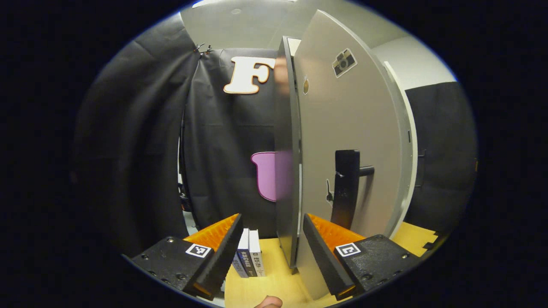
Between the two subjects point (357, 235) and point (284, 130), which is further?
point (284, 130)

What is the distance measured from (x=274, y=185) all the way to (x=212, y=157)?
325mm

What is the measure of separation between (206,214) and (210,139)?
415 mm

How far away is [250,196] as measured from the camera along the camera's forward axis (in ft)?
2.069

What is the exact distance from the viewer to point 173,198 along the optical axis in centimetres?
45.7

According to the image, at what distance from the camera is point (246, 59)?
0.569 m

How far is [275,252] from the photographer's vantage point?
557mm

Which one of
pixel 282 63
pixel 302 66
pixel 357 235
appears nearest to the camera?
pixel 357 235

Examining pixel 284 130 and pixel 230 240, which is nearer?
pixel 230 240

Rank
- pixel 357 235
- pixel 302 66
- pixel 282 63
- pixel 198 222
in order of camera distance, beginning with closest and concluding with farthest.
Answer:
pixel 357 235 → pixel 302 66 → pixel 282 63 → pixel 198 222

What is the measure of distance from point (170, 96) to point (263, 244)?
975 millimetres

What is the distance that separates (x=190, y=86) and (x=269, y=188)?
704 millimetres

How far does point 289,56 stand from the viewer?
29.7cm

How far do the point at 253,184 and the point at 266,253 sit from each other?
1.436ft

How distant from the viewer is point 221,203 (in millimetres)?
610

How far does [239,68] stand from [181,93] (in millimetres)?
329

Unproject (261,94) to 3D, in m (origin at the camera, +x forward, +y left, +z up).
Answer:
(0.601, 0.055, 0.342)

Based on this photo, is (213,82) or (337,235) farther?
(213,82)

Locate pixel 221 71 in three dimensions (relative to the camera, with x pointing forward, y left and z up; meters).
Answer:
(0.552, 0.275, 0.514)

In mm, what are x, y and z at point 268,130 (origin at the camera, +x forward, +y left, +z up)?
(616, 23, 138)

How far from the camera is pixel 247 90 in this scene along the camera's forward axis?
0.582 meters

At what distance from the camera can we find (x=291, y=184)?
329 mm

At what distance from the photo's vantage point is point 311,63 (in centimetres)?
21.6
